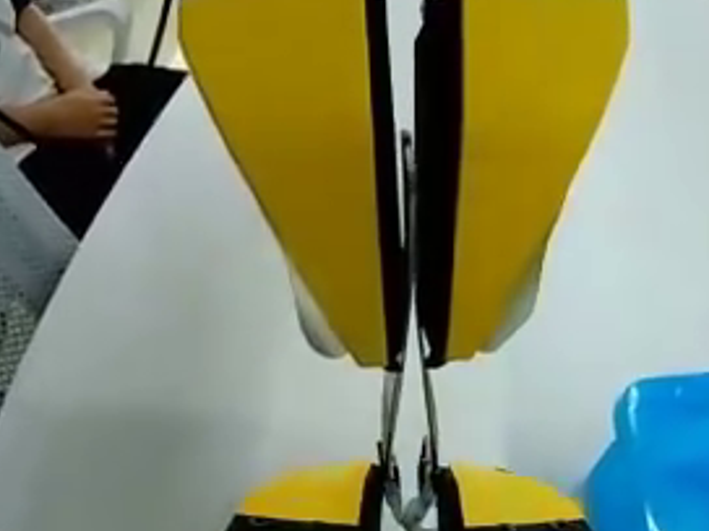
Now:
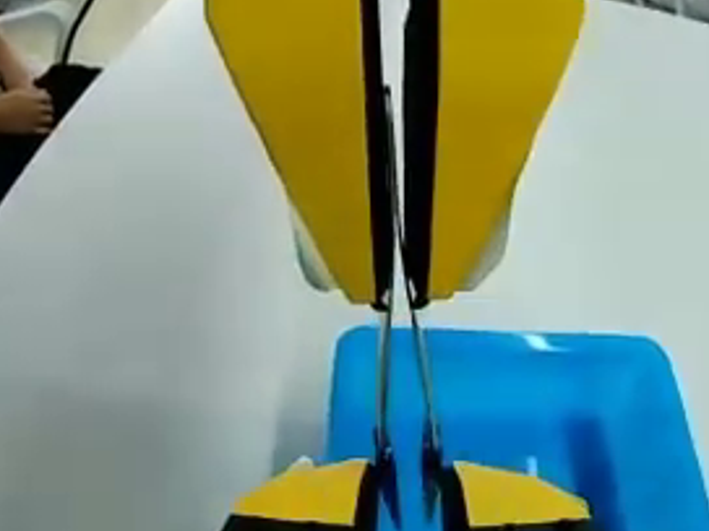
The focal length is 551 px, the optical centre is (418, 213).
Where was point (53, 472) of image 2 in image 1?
out of view
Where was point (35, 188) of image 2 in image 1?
[133, 202]
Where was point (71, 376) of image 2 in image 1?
[222, 444]
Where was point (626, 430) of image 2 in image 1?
out of view
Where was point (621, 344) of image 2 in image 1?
out of view
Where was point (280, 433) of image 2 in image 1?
hidden
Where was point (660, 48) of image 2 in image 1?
out of view
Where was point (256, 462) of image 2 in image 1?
out of view
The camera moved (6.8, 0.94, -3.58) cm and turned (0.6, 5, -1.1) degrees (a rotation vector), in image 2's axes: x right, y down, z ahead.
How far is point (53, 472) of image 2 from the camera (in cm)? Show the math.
Same point in image 1: out of view, so can't triangulate
Estimated depth ≈ 16.6 cm
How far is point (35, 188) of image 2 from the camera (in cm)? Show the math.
Same point in image 1: (133, 202)
Lens distortion: too large to triangulate
Estimated depth ≈ 28.5 cm
